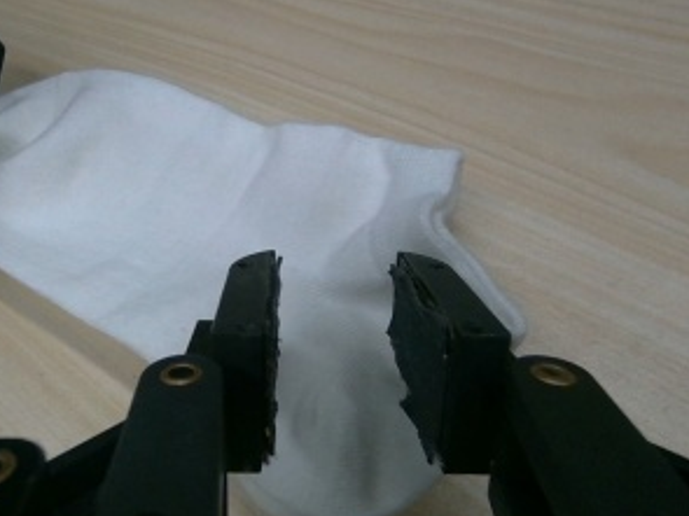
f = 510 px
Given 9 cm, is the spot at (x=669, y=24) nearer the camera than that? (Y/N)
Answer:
N
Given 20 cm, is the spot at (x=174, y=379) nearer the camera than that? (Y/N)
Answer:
Y
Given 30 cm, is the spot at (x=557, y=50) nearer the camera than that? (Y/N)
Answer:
Y
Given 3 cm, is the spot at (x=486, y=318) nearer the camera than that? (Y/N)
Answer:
N
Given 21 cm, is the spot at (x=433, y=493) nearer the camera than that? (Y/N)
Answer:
Y
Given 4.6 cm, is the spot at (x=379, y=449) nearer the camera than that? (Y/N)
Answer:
N
